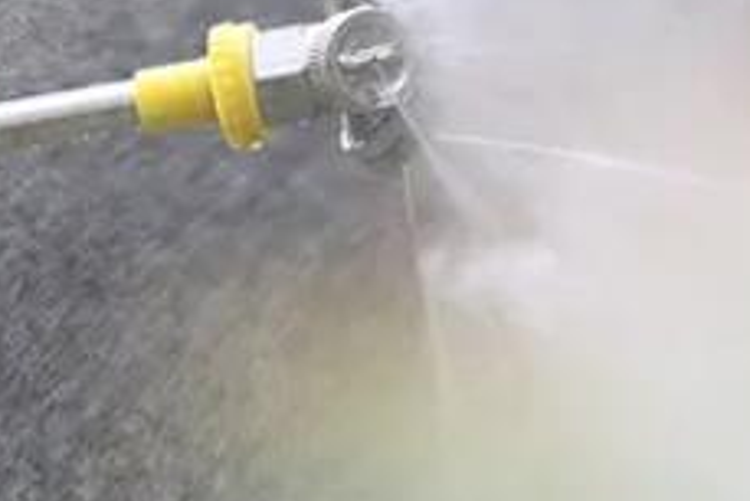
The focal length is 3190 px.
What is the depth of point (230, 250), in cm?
114.6
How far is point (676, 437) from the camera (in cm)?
107.2
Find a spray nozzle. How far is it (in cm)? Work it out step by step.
Pixel: (299, 70)
Opposite edges: (139, 112), (404, 40)
Size in the image = √((404 - 139)² + (112 - 40)²) = 275 px
Real size ≈ 8.0 cm
Distance from the camera = focal length · real size / size in the image = 3190 · 8.0 / 275 = 92.8 cm
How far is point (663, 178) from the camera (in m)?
1.053
